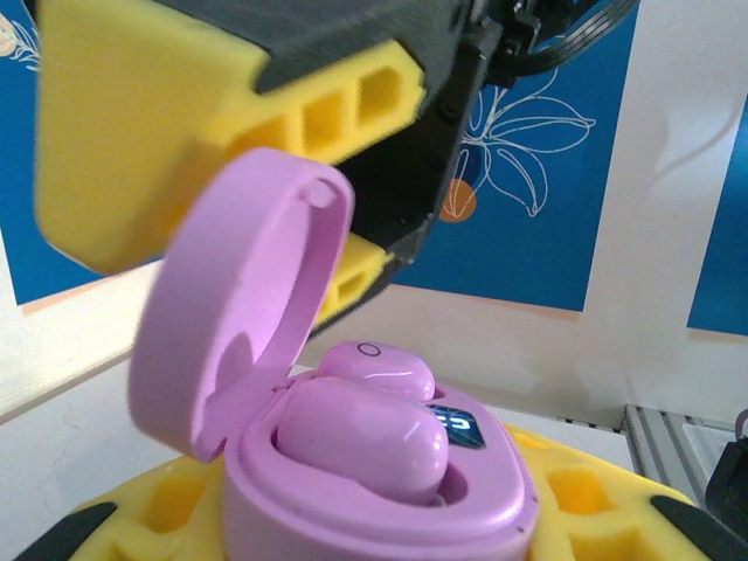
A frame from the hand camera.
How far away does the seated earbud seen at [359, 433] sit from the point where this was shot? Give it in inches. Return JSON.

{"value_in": 2.4}

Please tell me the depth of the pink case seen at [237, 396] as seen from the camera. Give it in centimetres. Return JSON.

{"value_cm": 7.6}

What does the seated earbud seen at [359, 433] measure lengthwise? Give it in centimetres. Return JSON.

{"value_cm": 2.4}

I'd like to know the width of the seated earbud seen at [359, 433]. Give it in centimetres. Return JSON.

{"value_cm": 1.2}

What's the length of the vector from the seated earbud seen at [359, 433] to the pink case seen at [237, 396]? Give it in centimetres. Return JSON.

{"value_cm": 2.6}

